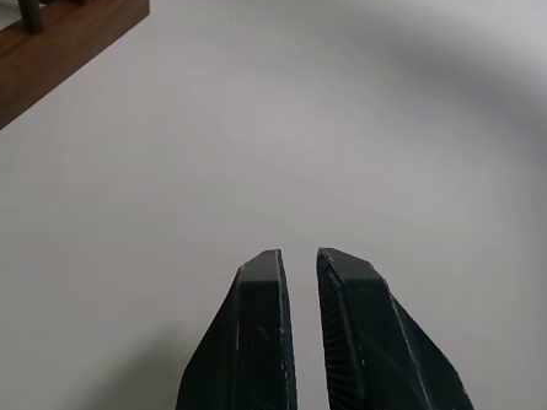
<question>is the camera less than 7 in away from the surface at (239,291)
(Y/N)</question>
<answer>Y.</answer>
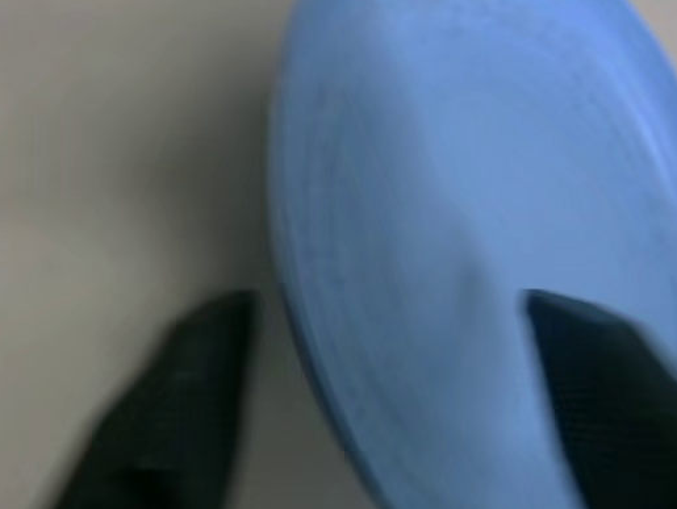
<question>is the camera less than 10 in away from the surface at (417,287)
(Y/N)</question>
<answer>Y.</answer>
